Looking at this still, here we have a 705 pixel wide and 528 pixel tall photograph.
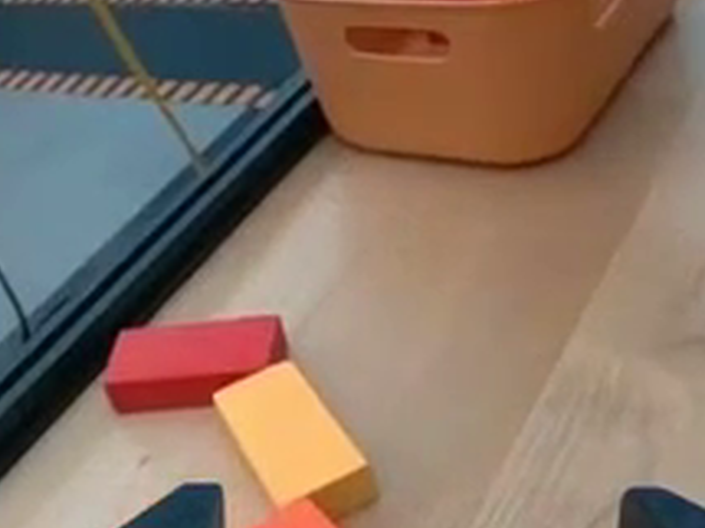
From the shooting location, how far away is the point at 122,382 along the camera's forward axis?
0.362 m

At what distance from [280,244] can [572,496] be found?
18.2 centimetres

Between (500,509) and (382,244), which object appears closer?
(500,509)

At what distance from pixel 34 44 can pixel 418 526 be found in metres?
2.962

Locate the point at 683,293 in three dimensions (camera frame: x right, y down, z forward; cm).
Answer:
(11.3, 1.1, 36.5)

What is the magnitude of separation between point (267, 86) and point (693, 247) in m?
2.160

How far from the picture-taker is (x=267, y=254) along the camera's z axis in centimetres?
43.5

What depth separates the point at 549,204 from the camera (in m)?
0.424

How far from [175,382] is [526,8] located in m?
0.186

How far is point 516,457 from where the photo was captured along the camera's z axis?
31.8 cm

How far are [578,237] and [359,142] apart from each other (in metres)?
0.124

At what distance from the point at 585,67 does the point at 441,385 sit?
0.150m

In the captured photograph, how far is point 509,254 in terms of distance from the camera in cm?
40.3

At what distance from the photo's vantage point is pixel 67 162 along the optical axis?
2.410m

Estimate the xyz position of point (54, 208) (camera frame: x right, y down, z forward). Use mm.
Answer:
(-631, -115, 2252)

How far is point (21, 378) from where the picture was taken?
367mm

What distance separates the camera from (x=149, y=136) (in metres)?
2.441

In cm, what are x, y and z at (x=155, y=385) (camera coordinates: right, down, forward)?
(-6.7, 4.2, 36.0)

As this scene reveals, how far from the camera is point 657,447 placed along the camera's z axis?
0.310 meters
